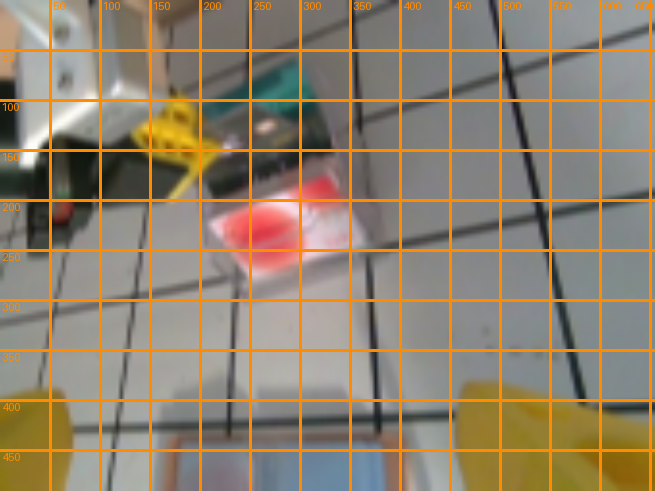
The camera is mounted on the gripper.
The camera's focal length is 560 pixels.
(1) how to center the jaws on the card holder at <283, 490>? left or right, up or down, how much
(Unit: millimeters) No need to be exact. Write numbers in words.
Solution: eighteen millimetres right and two hundred five millimetres down
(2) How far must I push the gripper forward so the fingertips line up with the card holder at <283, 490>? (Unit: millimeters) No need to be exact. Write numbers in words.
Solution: one hundred forty-one millimetres
